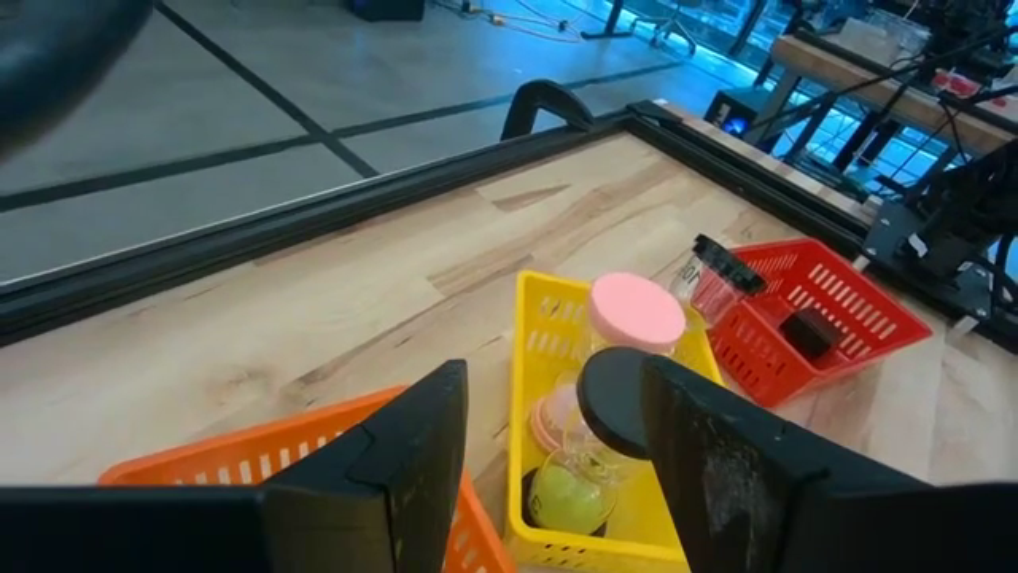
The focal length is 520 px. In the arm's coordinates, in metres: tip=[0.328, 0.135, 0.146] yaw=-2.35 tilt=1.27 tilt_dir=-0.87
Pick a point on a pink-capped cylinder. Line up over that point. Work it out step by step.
Pink-capped cylinder: at (638, 311)
Where the gripper would land: below the picture
Gap right in the picture ≈ 0.059 m
Gap up in the picture ≈ 0.097 m
Picture right, in the arm's axes = (cos(yaw), sin(yaw)) = (cos(-2.35), sin(-2.35)) = (-0.703, -0.711)
Picture up, in the arm's axes = (-sin(yaw), cos(yaw)) = (0.711, -0.703)
Move = gap right × picture right + gap up × picture up = 0.059 × (-0.703, -0.711) + 0.097 × (0.711, -0.703) = (0.027, -0.110) m
New position = tip + move = (0.328, 0.135) + (0.027, -0.110) = (0.355, 0.025) m
Distance to move = √(0.027² + (-0.110)²) = 0.113 m
Lined up before the move (within 0.02 m)? 0.113 ≥ 0.02, so no
